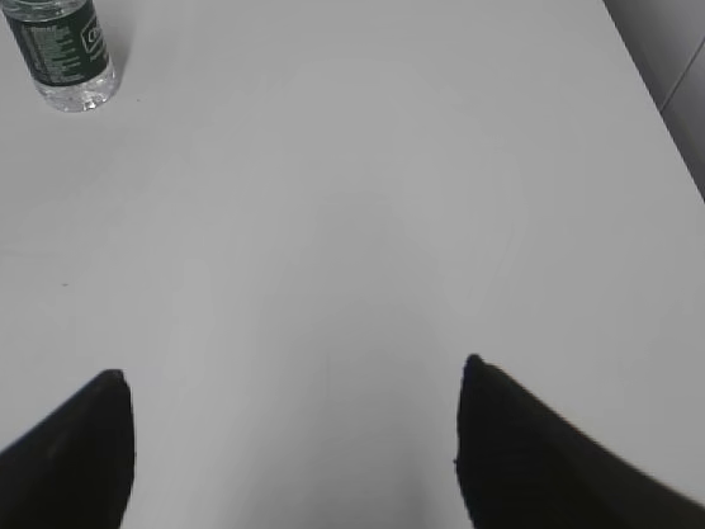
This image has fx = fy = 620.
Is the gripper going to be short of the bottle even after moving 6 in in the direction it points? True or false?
true

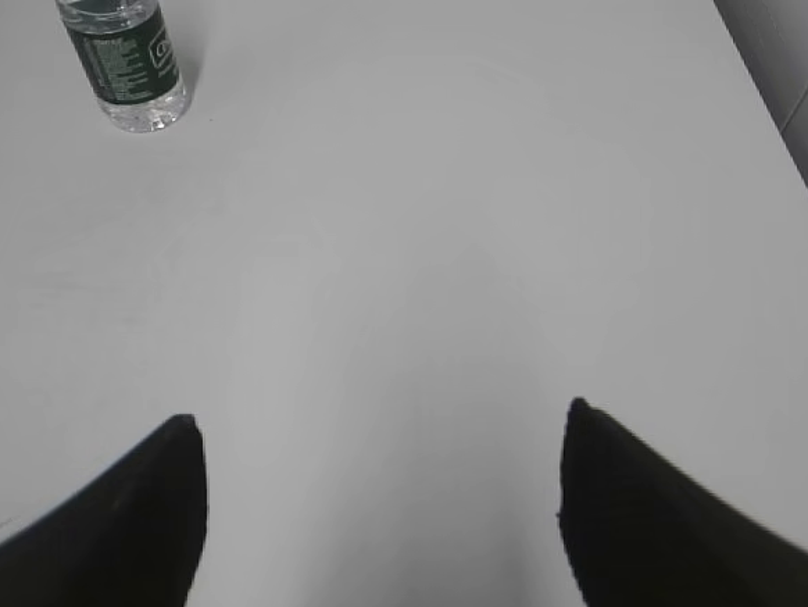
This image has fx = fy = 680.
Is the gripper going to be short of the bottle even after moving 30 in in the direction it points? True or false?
false

